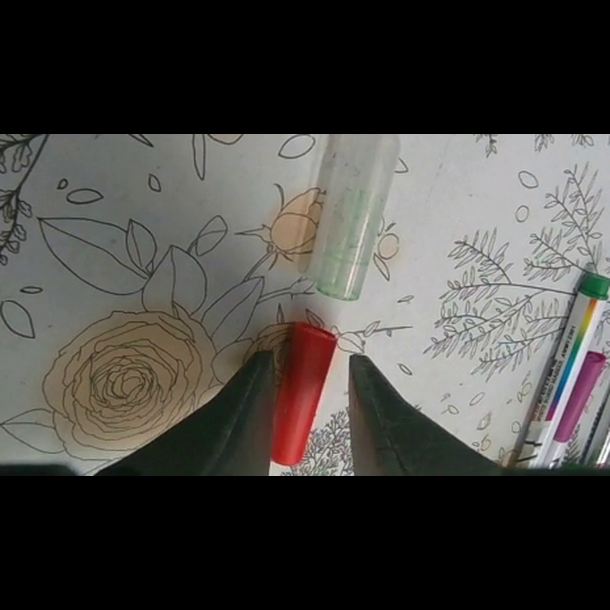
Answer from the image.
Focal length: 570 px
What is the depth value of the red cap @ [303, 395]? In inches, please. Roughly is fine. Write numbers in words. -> Six inches.
